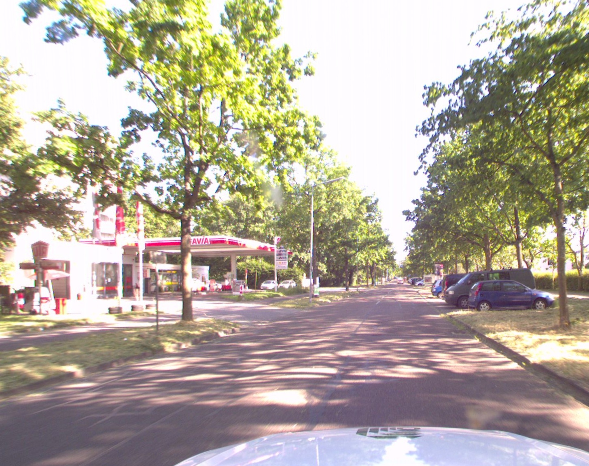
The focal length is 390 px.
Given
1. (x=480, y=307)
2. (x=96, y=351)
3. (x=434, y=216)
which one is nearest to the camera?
(x=96, y=351)

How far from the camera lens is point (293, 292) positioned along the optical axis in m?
44.6

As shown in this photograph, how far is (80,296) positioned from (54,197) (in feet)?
54.8

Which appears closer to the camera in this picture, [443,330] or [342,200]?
[443,330]

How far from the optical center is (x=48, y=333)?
50.0 feet

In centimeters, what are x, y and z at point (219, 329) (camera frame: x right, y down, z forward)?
(-243, 334, 1425)

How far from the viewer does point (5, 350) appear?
1149 centimetres

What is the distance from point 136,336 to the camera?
12349 millimetres

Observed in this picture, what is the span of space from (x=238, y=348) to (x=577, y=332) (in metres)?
8.66

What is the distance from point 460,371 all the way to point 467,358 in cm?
115

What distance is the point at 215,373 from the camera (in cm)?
730

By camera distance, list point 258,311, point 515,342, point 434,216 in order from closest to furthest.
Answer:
point 515,342 < point 258,311 < point 434,216

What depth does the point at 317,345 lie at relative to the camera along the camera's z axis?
9571 mm

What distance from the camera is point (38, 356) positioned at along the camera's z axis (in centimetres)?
1001

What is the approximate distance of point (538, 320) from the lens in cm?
1112

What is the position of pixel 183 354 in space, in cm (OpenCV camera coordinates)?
(-258, 297, 1022)

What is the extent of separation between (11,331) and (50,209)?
6989 millimetres

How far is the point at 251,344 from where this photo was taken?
36.1 ft

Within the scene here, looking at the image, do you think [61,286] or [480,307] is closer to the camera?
[480,307]

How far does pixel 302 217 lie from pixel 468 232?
1989 centimetres

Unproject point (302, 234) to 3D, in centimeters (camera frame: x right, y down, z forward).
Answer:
(103, 14, 3636)

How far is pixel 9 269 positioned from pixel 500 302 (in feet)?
86.4

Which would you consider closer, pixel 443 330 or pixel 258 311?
pixel 443 330
